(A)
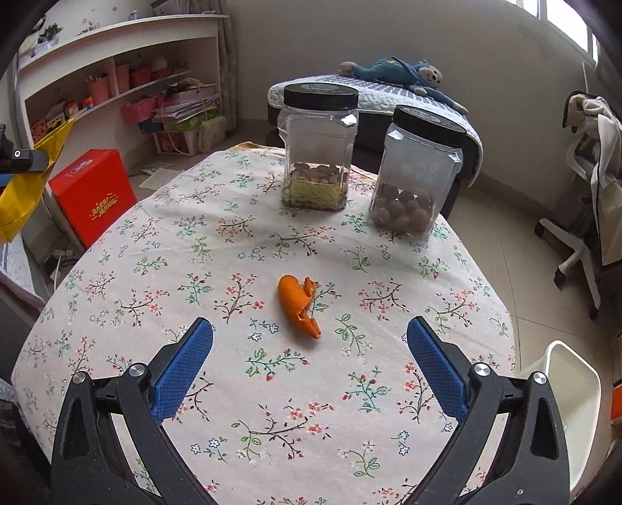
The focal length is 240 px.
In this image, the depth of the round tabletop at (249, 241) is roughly 11.3 inches.
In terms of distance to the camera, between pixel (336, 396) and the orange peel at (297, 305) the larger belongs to the orange peel at (297, 305).
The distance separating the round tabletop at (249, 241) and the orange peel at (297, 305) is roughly 4.6 inches.
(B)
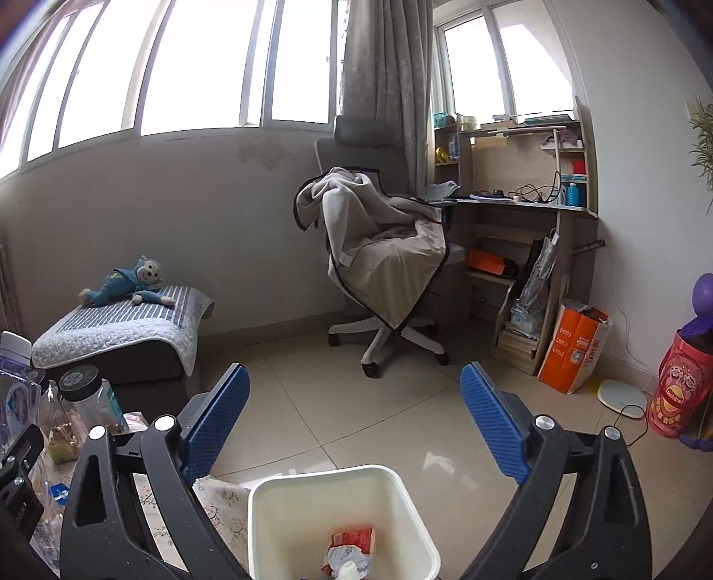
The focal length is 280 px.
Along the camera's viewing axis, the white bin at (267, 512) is 11.6 inches out.
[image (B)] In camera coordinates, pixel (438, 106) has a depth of 62.0 inches.
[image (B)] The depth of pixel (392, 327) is 35.3 inches.
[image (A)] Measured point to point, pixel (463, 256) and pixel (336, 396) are 10.7 inches apart.
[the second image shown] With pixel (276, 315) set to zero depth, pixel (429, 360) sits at -7.4 inches.
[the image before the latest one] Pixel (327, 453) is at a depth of 5.5 inches.
